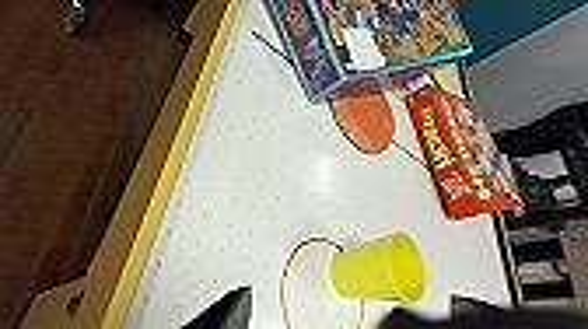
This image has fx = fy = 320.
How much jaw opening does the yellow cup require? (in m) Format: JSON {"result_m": 0.058}
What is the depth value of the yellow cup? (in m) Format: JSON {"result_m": 0.315}
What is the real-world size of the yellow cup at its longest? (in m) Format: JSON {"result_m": 0.097}
